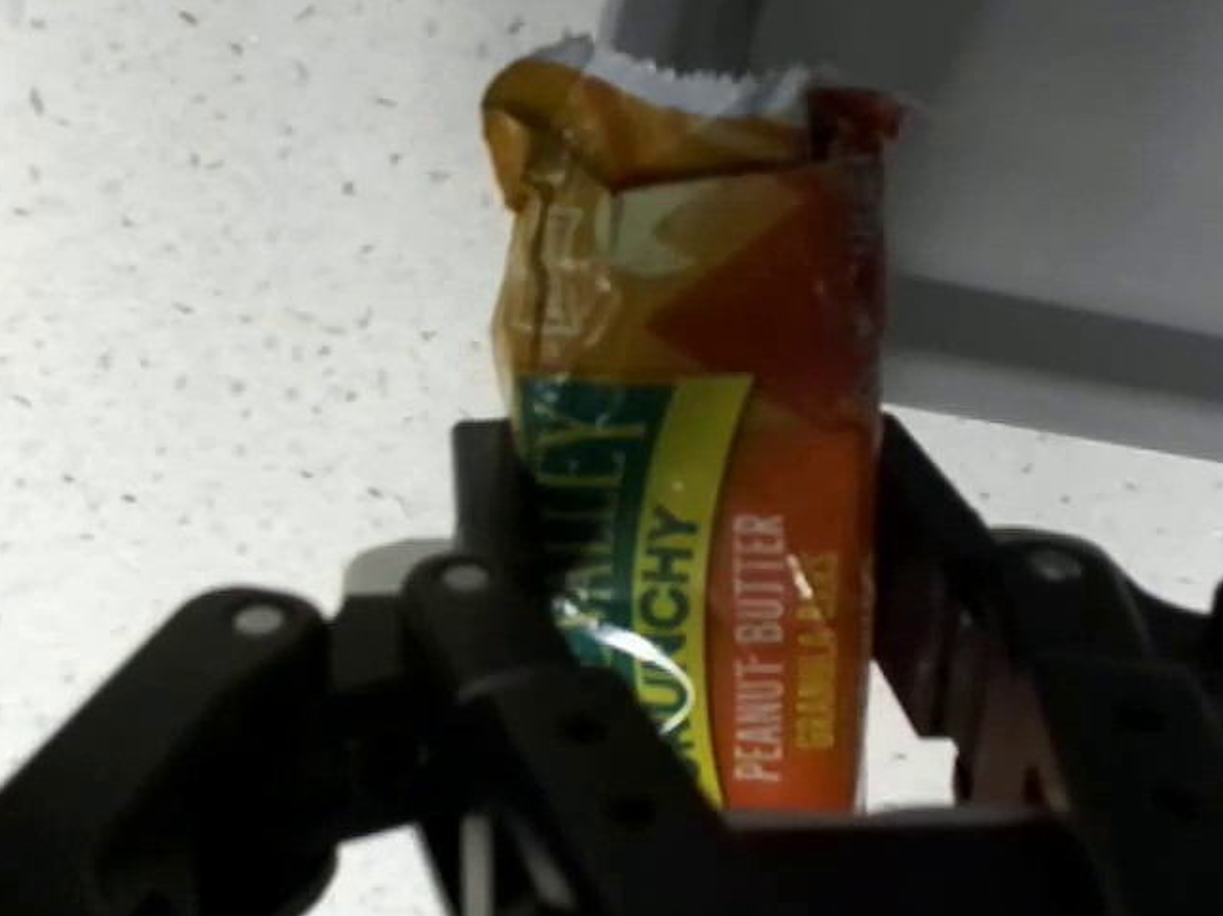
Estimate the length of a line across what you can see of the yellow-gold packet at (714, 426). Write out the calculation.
Actual size ≈ 3.8 cm
Edges: (508, 415), (874, 435)
Apparent size = √((874 − 508)² + (435 − 415)²) = 367 px
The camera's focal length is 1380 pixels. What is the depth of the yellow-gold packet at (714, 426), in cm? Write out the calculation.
Depth = focal length × actual size ÷ apparent size = 1380 × 3.8 ÷ 367 = 14.3 cm
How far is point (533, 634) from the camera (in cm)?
11.6
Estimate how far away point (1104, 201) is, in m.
0.25
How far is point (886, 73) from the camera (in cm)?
24.0
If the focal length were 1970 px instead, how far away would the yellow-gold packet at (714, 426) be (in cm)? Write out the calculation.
Depth = focal length × actual size ÷ apparent size = 1970 × 3.8 ÷ 367 = 20.4 cm
